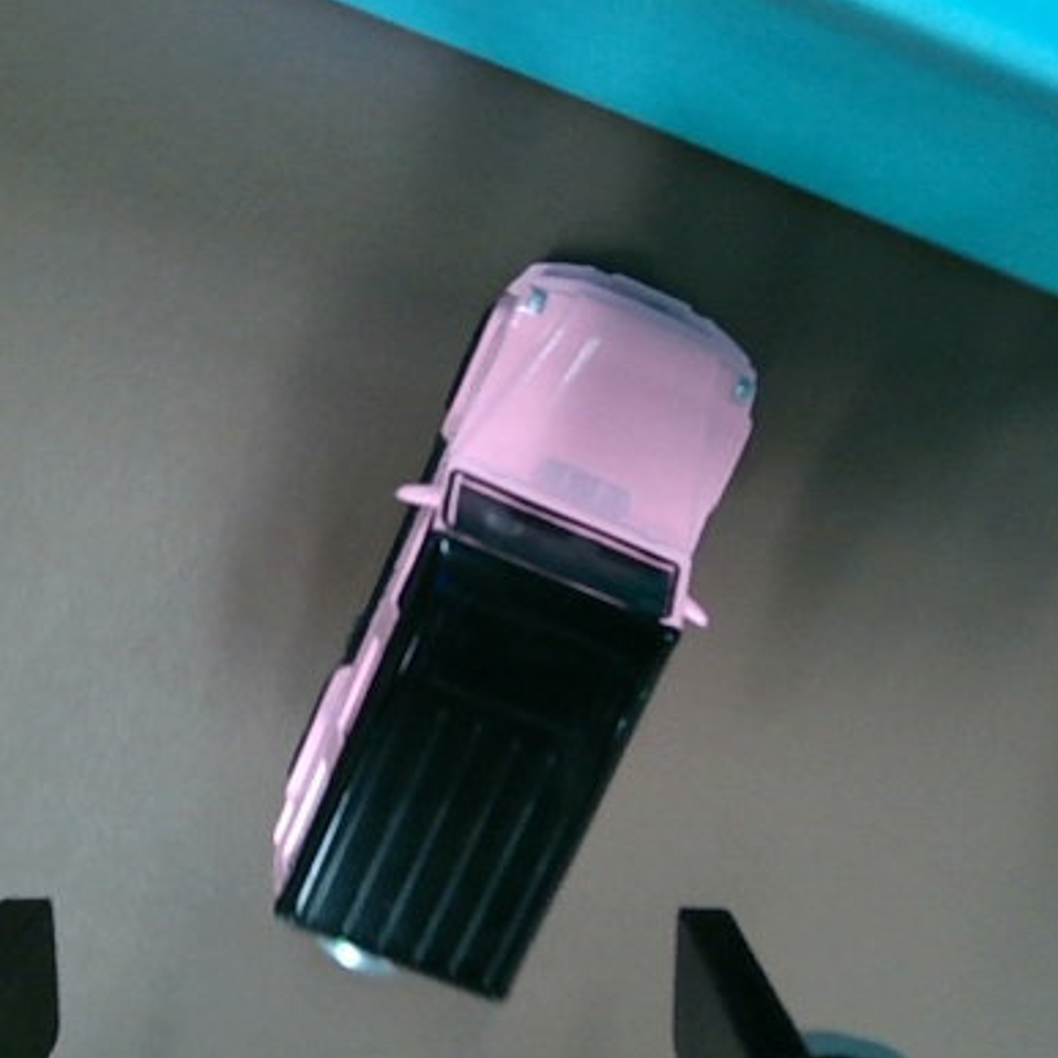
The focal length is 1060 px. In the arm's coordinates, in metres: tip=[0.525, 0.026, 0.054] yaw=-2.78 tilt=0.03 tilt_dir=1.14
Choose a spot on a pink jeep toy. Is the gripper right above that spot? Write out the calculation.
Pink jeep toy: at (531, 605)
Spot straight below the gripper: (378, 901)
Offset right in the picture: about 0.025 m
Offset up in the picture: about 0.048 m
Picture right, in the arm's axes = (cos(yaw), sin(yaw)) = (cos(-2.78), sin(-2.78)) = (-0.935, -0.354)
Picture up, in the arm's axes = (-sin(yaw), cos(yaw)) = (0.354, -0.935)
Move = offset right * picture right + offset up * picture up = 0.025 * (-0.935, -0.354) + 0.048 * (0.354, -0.935) = (-0.006, -0.054) m
Target = tip + move = (0.525, 0.026) + (-0.006, -0.054) = (0.519, -0.028) m
Distance to move = sqrt((-0.006)^2 + (-0.054)^2) = 0.054 m
Lined up (within 0.02 m)? 0.054 >= 0.02, so no
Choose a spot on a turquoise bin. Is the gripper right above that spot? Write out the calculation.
Turquoise bin: at (1053, 80)
Spot straight below the gripper: (378, 901)
Offset right in the picture: about 0.073 m
Offset up in the picture: about 0.112 m
Picture right, in the arm's axes = (cos(yaw), sin(yaw)) = (cos(-2.78), sin(-2.78)) = (-0.935, -0.354)
Picture up, in the arm's axes = (-sin(yaw), cos(yaw)) = (0.354, -0.935)
Move = offset right * picture right + offset up * picture up = 0.073 * (-0.935, -0.354) + 0.112 * (0.354, -0.935) = (-0.029, -0.131) m
Target = tip + move = (0.525, 0.026) + (-0.029, -0.131) = (0.496, -0.105) m
Distance to move = sqrt((-0.029)^2 + (-0.131)^2) = 0.134 m
Lined up (within 0.02 m)? 0.134 >= 0.02, so no
